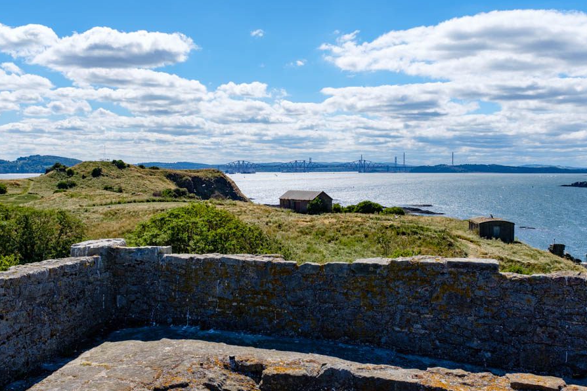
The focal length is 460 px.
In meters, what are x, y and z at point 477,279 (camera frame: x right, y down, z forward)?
(2.82, 1.29, 6.92)

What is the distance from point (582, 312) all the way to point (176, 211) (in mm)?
13196

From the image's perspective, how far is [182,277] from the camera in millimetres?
8605

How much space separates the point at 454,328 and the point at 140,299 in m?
5.80

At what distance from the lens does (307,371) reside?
6.33 m

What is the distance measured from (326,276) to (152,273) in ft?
11.4

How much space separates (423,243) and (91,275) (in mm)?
30331

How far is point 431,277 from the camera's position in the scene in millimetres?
7121

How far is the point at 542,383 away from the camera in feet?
18.6

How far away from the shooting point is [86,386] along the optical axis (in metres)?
6.14

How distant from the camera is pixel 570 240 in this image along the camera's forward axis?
64.9 m

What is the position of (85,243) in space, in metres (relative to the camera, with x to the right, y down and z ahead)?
(-4.12, 0.96, 9.08)

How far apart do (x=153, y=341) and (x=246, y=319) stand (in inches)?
63.4

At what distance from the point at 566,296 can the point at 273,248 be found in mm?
11568

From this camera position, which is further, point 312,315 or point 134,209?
point 134,209

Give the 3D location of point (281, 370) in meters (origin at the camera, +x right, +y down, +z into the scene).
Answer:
(-0.17, 2.46, 6.34)

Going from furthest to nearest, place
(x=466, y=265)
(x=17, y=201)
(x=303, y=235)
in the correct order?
(x=17, y=201) > (x=303, y=235) > (x=466, y=265)

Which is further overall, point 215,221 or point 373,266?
point 215,221

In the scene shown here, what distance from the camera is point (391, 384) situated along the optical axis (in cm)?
592

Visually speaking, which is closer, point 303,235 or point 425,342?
point 425,342

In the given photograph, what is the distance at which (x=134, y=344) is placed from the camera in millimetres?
7594

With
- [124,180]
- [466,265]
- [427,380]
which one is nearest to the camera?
[427,380]

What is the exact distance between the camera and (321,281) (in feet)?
25.4
